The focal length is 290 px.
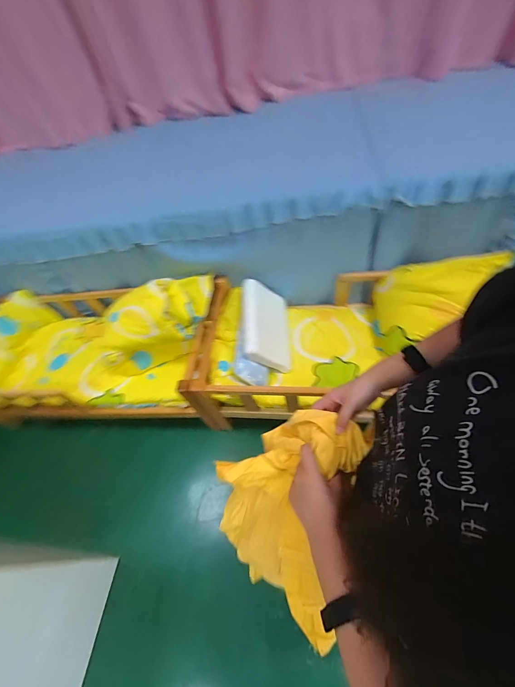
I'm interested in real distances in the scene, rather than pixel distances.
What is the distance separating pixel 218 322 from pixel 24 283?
1217 millimetres

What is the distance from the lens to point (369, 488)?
17.86 inches

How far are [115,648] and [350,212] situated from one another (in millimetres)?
2207

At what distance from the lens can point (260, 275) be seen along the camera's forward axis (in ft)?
4.93

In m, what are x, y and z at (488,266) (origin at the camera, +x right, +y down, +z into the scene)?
(0.841, -0.280, 1.037)

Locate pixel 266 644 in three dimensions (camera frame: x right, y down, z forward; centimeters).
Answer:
(3.8, 120.9, 113.3)

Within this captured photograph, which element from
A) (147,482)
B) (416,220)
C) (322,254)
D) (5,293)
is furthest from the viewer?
(5,293)

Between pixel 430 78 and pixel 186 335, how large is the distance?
2.02m

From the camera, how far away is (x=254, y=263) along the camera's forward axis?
4.685 ft

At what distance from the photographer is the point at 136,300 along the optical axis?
124.5 cm

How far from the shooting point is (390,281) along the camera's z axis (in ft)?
4.18

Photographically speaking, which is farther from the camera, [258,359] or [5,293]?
[5,293]

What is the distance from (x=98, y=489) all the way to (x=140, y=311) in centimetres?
120.5

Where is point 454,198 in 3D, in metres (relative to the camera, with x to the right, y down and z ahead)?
(0.729, -0.534, 1.060)

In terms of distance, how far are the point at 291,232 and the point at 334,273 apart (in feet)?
1.20

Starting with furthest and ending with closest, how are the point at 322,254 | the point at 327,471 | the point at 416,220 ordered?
the point at 322,254
the point at 416,220
the point at 327,471

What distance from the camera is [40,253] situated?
1.43 m

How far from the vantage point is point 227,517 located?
0.76 metres

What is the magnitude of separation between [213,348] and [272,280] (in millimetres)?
496

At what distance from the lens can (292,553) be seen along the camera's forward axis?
49.6 cm

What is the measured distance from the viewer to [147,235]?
51.09 inches

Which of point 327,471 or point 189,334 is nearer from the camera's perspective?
point 327,471

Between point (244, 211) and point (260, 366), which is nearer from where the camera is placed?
point (244, 211)
